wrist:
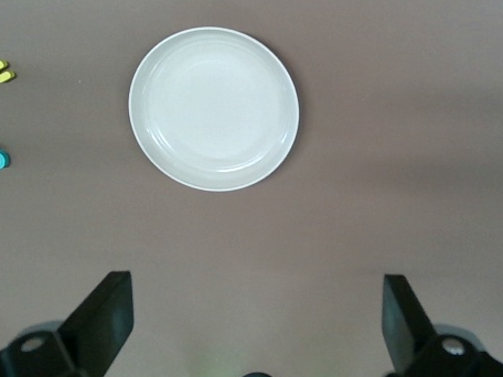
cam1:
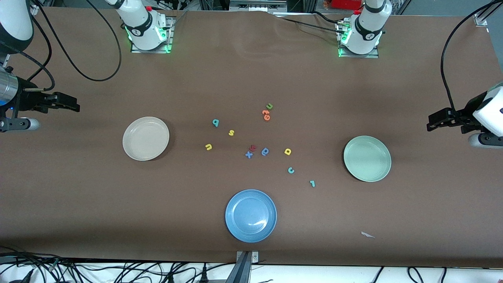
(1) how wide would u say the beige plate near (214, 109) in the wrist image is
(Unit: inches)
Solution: 7.9 inches wide.
